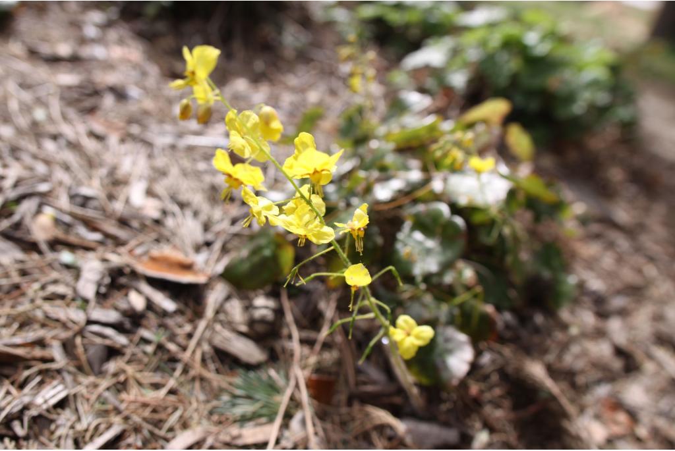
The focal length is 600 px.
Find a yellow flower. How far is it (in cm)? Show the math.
Position in the image: (311, 162)
Edge pixels: (295, 147), (329, 180)
Apparent span = sqrt((329 - 295)**2 + (180 - 147)**2) = 47 px
True span ~ 2.2 cm
Distance = focal length * true span / apparent span = 600 * 2.2 / 47 = 28.1 cm
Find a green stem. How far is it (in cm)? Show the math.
Position in the image: (302, 263)
Edge pixels: (283, 284), (331, 247)
Apparent span = sqrt((331 - 283)**2 + (284 - 247)**2) = 61 px
True span ~ 2.7 cm
Distance = focal length * true span / apparent span = 600 * 2.7 / 61 = 26.6 cm
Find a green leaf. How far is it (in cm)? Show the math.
Position in the image: (428, 241)
Edge pixels: (401, 275), (449, 208)
Apparent span = sqrt((449 - 401)**2 + (275 - 208)**2) = 82 px
True span ~ 5.2 cm
Distance = focal length * true span / apparent span = 600 * 5.2 / 82 = 38.0 cm
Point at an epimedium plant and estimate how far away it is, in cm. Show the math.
Position in the image: (300, 204)
Edge pixels: (184, 48), (414, 355)
Apparent span = sqrt((414 - 184)**2 + (355 - 48)**2) = 384 px
True span ~ 17.9 cm
Distance = focal length * true span / apparent span = 600 * 17.9 / 384 = 28.0 cm
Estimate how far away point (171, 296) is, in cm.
38.4
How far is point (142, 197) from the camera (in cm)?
43.9
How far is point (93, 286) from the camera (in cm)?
36.9
